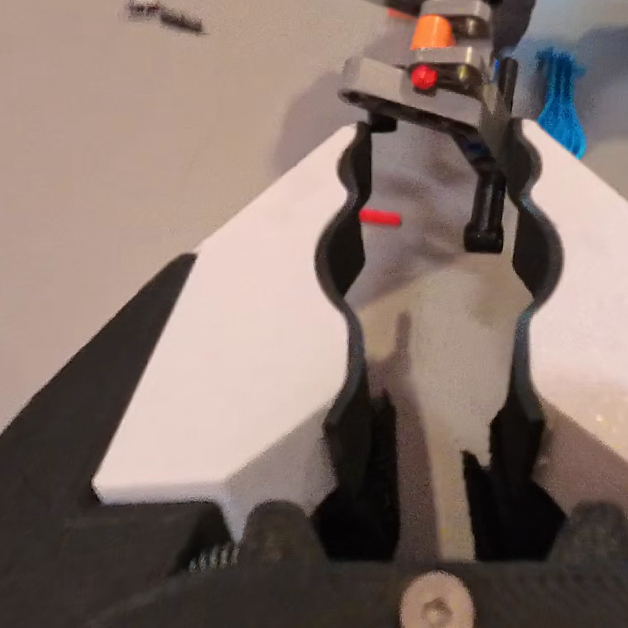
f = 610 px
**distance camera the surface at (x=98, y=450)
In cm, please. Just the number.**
7.6

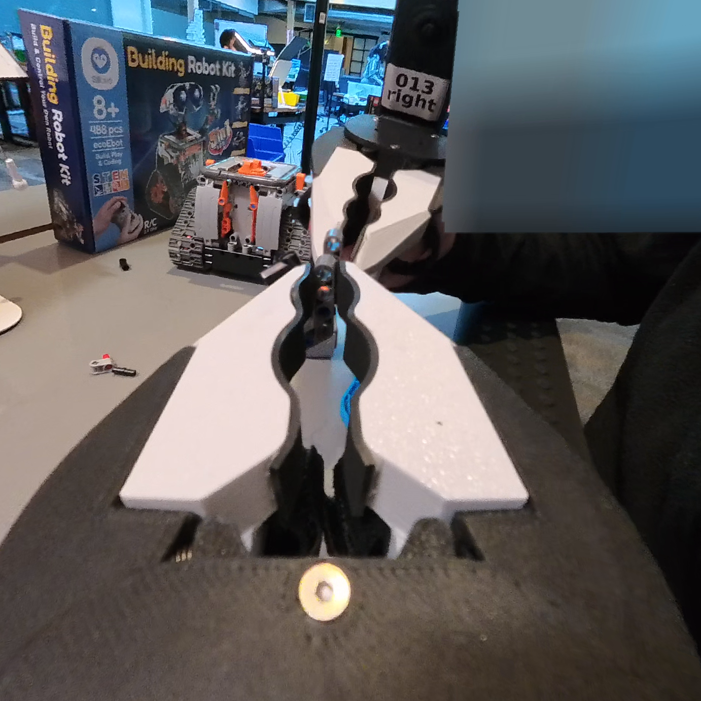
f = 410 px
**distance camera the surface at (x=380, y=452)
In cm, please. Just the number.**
7.3

